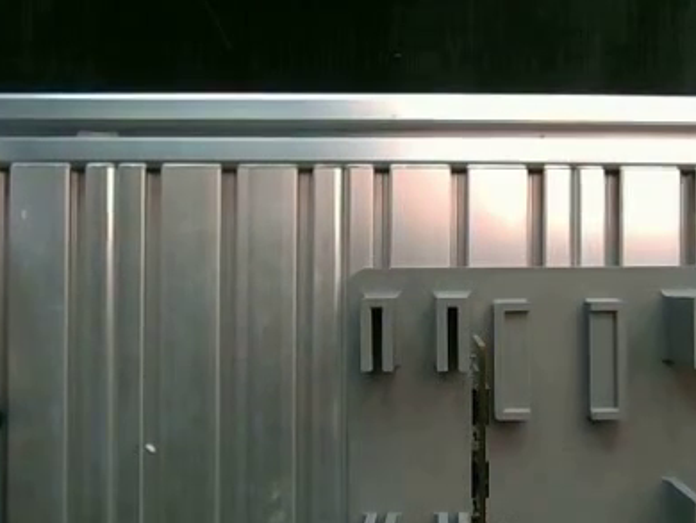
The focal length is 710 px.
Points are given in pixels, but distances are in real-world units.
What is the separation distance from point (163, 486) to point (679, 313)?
274 mm

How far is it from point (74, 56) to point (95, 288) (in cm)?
100.5

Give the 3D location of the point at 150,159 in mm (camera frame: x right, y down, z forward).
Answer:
(-101, -53, 382)

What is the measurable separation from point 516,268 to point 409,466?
0.374ft

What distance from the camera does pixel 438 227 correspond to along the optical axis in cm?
36.3

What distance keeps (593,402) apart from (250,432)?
17.4 cm

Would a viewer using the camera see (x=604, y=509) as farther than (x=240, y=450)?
No

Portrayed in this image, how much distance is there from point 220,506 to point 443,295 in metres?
0.160

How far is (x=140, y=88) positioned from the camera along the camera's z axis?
124.6 cm

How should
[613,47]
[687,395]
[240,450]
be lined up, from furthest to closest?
[613,47], [240,450], [687,395]

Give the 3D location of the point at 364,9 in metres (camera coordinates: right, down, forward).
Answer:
(0.031, -0.422, 1.201)

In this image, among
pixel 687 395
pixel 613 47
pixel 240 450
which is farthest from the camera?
pixel 613 47

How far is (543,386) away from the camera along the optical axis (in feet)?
1.137

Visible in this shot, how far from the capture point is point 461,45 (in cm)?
117.8

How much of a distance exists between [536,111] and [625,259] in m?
0.089

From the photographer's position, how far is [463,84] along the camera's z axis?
1.174 metres

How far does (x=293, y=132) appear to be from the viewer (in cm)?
37.6

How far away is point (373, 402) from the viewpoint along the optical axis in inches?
14.11

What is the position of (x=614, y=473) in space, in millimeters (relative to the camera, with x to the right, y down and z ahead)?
(135, 108, 342)

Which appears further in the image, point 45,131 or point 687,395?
point 45,131

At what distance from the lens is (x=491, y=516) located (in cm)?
34.8

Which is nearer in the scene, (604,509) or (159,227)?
(604,509)

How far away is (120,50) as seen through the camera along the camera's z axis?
1250 mm
